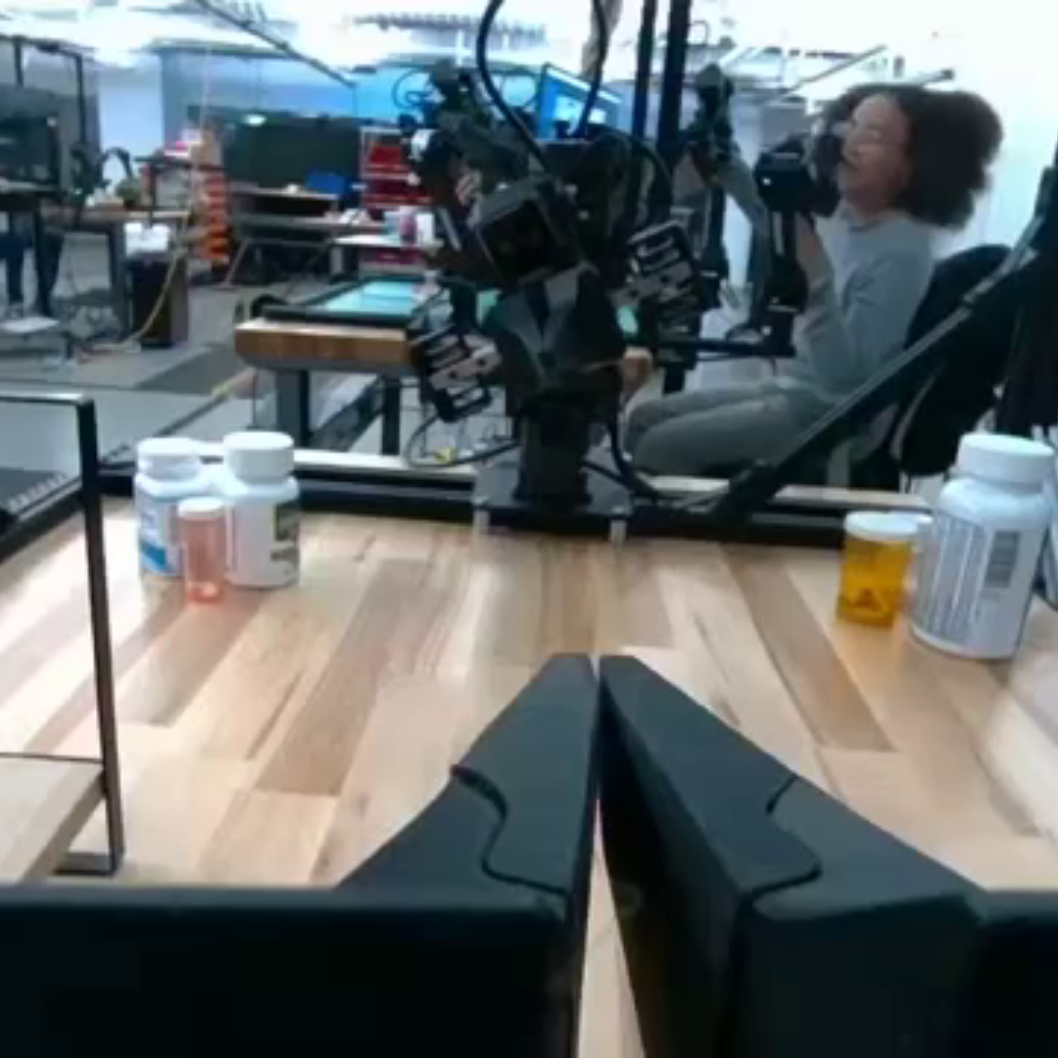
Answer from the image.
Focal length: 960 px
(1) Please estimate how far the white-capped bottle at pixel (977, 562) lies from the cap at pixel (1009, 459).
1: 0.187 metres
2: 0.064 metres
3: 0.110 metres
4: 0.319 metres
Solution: 2
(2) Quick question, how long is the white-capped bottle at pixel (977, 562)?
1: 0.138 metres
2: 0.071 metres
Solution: 1
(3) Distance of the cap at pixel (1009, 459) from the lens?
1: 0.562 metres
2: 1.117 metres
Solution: 1
